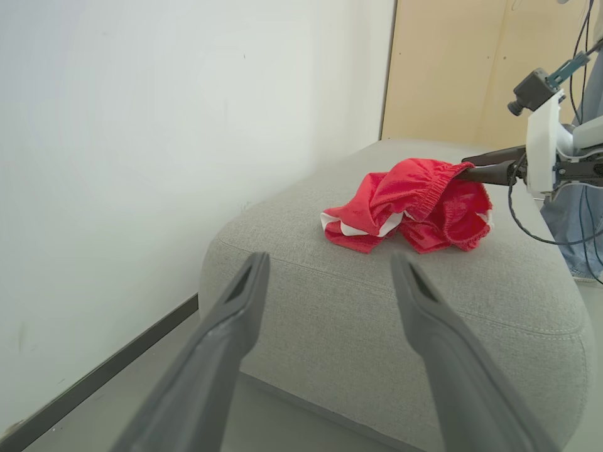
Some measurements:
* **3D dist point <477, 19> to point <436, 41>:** 20.7 cm
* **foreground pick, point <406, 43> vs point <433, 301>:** Point <433, 301>
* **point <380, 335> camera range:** 37.6 cm
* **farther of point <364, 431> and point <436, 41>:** Point <436, 41>
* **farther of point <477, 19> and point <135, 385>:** Point <477, 19>
